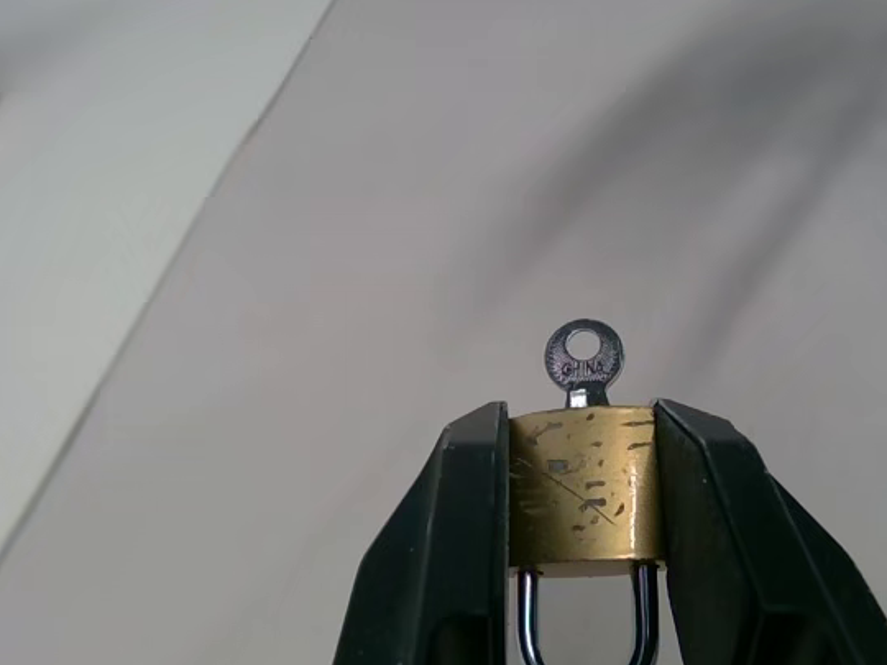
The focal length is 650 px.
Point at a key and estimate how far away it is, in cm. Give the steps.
Position in the image: (585, 362)
Endpoints: (544, 364), (623, 360)
Size in pixels = sqrt((623 - 544)**2 + (364 - 360)**2) = 79 px
True size ~ 1.2 cm
Distance = focal length * true size / size in pixels = 650 * 1.2 / 79 = 9.9 cm
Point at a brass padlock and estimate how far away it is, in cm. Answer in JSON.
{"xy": [585, 488], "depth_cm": 8.9}
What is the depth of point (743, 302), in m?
0.20
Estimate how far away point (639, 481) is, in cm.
9.0
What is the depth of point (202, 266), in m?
0.24
